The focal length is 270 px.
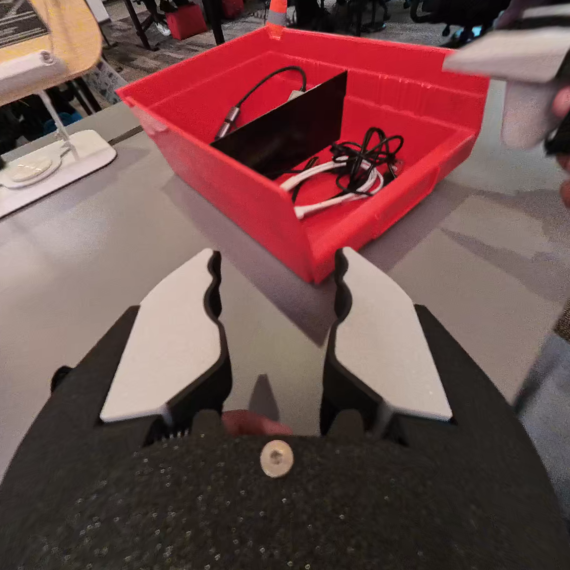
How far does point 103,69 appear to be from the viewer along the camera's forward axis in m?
1.69

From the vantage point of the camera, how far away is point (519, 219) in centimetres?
23.7

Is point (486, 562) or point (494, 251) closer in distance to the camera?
point (486, 562)

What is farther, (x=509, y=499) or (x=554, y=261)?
(x=554, y=261)

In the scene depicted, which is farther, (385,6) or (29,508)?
(385,6)

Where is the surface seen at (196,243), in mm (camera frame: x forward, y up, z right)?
(276, 43, -92)

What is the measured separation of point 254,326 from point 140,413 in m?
0.15

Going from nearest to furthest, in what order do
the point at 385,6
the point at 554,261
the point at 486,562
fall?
the point at 486,562 → the point at 554,261 → the point at 385,6

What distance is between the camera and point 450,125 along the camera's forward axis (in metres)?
0.24

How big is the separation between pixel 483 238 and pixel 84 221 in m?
0.43

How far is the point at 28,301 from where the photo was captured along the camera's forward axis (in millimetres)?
262

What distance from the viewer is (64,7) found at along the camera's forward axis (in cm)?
29.1

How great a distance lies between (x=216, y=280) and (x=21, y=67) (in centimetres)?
37.8

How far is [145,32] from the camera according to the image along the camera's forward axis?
151.19 inches

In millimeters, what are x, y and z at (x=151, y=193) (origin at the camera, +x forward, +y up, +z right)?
(337, 117, -172)

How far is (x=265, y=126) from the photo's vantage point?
0.26 meters

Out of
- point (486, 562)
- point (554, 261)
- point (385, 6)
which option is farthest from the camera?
point (385, 6)

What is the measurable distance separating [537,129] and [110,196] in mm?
428

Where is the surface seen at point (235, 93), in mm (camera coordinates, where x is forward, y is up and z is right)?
(347, 257, -67)

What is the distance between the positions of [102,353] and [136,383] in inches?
0.65

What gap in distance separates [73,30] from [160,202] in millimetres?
223

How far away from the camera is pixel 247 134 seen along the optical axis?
0.26m

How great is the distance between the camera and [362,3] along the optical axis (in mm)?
2356
